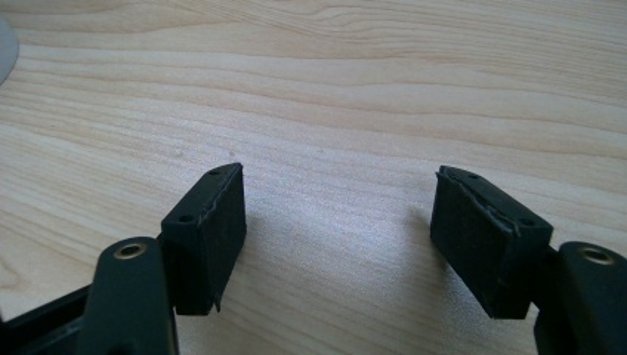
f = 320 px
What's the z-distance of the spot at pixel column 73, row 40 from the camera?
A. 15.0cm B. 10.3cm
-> A
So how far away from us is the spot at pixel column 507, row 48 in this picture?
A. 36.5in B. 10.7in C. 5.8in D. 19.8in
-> C
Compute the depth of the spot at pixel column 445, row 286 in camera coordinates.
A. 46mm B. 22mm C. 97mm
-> C
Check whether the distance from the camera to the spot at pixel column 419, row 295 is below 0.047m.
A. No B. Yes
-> A
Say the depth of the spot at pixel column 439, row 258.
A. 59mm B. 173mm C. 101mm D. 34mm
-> C
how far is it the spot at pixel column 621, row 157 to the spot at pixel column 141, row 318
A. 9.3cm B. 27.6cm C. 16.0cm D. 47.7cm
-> C
